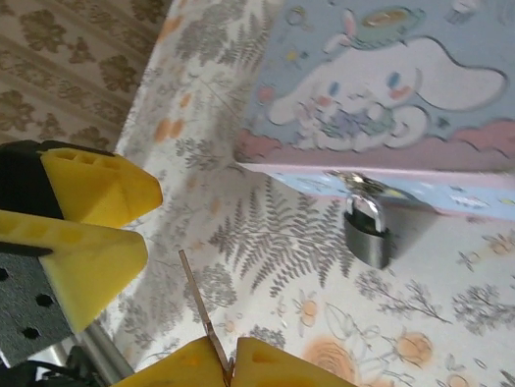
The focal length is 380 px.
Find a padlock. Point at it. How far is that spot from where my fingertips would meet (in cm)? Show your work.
Where the fingertips would meet: pixel (226, 361), depth ≈ 9.3 cm
Padlock: pixel (368, 236), depth ≈ 21.7 cm
Forward = object depth - fingertip depth = 21.7 - 9.3 = 12.4 cm
Right of the fingertips ≈ 8.2 cm
Down from the fingertips ≈ -2.4 cm
Straight-line distance = sqrt(forward^2 + right^2 + down^2) = sqrt(12.4^2 + 8.2^2 + (-2.4)^2) = 15.1 cm
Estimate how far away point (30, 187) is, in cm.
19.9
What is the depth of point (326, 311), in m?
0.255
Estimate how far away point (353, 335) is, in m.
0.236
